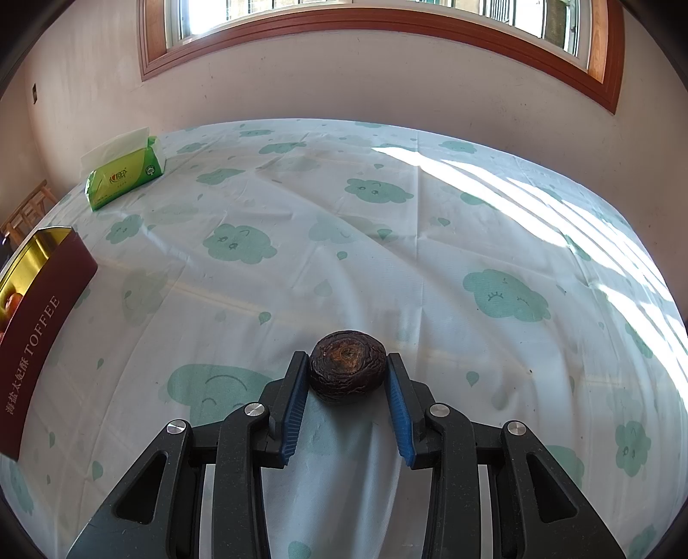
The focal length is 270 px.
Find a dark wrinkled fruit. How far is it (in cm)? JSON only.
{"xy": [347, 361], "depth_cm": 10.9}
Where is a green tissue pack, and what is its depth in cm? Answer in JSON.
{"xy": [137, 167], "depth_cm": 25.8}
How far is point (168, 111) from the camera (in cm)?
64.3
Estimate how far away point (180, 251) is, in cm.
18.3
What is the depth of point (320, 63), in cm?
49.0
